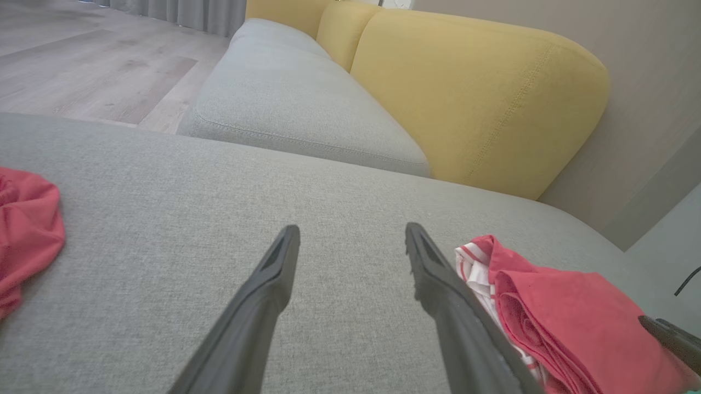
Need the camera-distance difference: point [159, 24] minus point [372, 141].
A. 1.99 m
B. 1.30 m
A
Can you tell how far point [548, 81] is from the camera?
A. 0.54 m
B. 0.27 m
A
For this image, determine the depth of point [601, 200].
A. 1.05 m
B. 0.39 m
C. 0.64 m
C
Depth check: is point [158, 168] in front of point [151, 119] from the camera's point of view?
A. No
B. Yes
B
